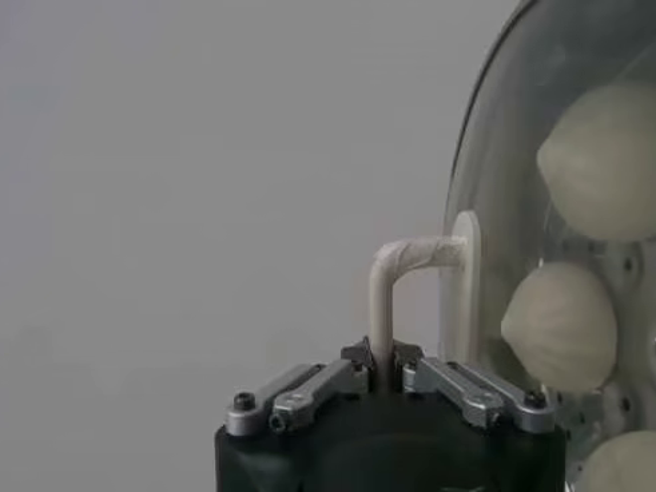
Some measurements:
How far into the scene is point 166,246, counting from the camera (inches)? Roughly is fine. Looks like 21 in.
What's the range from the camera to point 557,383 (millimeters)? I'd estimate 251 mm.
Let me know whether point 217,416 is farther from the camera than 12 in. yes
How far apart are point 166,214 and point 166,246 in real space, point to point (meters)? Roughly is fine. I get 0.04 m.
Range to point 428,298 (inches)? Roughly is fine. Roughly 20 in.
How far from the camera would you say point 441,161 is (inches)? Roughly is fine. The depth is 21 in.
